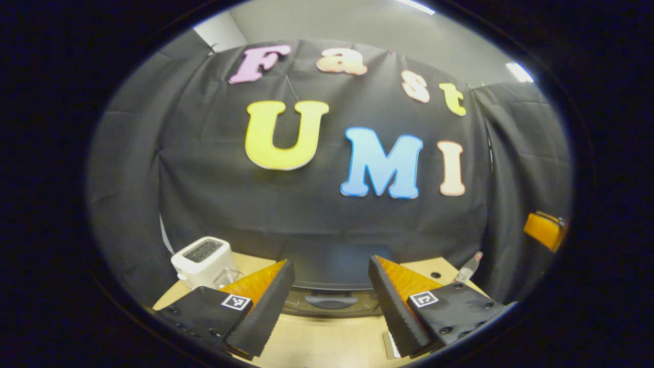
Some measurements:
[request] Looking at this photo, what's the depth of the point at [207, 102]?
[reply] 0.440 meters.
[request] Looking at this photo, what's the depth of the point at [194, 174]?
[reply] 0.469 meters.
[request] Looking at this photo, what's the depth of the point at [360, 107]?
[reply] 0.466 meters.
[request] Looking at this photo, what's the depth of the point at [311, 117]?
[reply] 0.456 meters.
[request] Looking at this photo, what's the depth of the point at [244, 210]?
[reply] 0.489 meters.
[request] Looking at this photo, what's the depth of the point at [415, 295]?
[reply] 0.065 meters.
